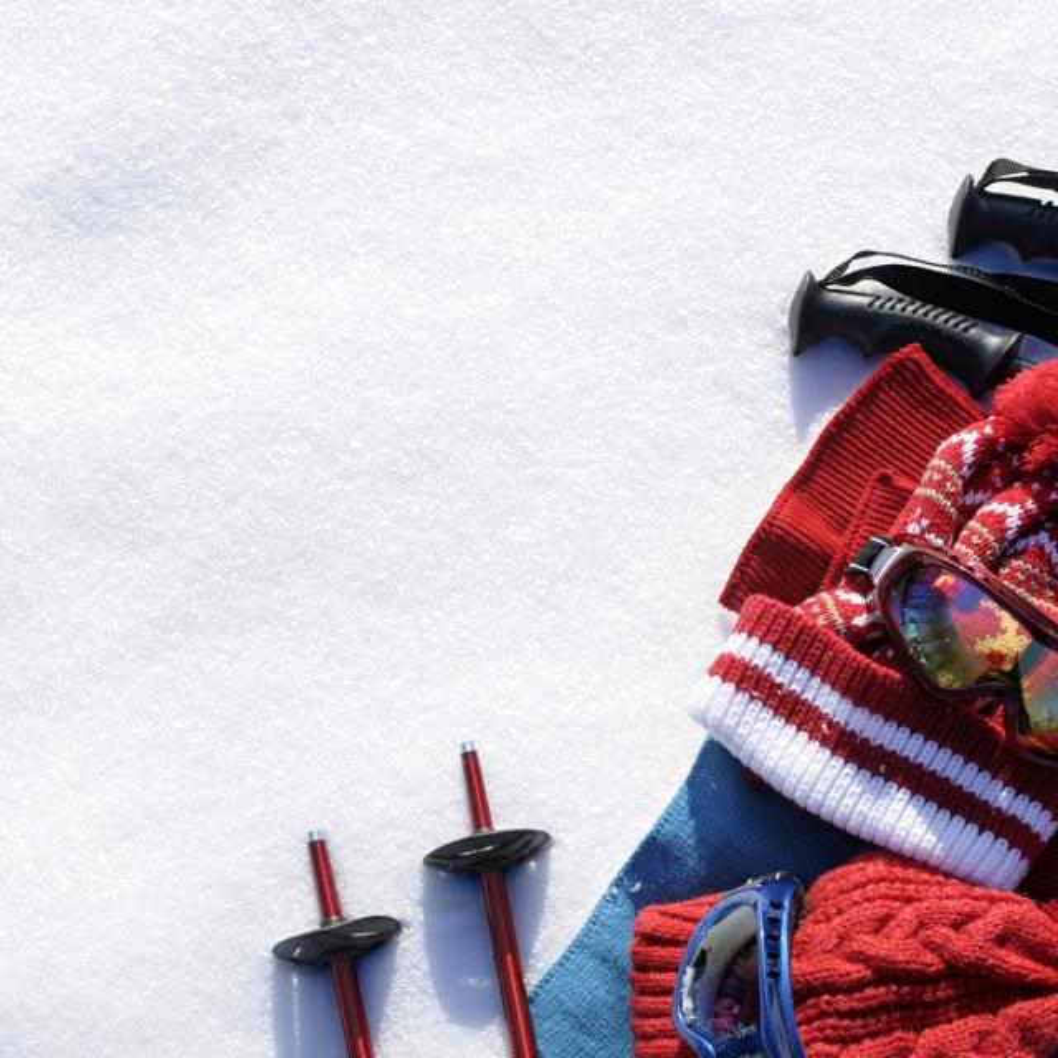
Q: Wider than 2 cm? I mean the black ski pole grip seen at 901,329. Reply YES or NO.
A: YES
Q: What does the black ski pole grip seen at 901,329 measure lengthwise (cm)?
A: I'd guess 15.2 cm.
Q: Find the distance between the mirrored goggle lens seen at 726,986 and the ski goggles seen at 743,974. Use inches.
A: It comes to 0.5 in.
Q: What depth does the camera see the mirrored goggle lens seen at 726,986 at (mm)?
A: The mirrored goggle lens seen at 726,986 sits about 1300 mm away.
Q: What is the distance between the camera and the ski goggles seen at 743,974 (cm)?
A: The camera is 129.6 cm from the ski goggles seen at 743,974.
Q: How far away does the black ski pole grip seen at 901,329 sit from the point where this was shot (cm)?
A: 143.4 cm, roughly.
